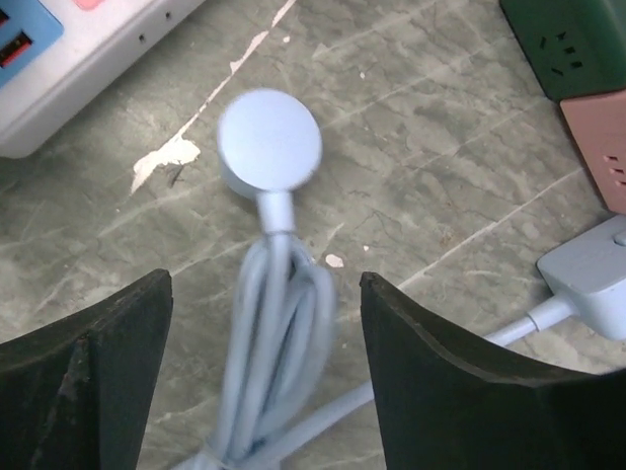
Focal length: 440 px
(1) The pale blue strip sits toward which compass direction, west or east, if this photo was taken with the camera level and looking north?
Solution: East.
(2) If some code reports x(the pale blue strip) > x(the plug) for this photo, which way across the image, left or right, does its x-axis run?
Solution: Right.
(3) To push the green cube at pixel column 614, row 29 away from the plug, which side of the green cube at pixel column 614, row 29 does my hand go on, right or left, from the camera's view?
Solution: Left.
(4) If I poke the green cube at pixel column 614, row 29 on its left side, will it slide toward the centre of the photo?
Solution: No.
